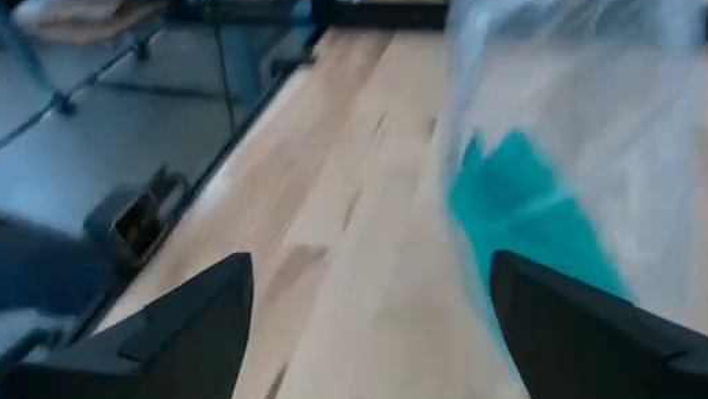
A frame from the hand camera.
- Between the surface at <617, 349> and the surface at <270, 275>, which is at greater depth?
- the surface at <270, 275>
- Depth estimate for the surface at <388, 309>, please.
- about 290 millimeters
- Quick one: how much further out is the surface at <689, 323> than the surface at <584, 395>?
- about 192 millimeters
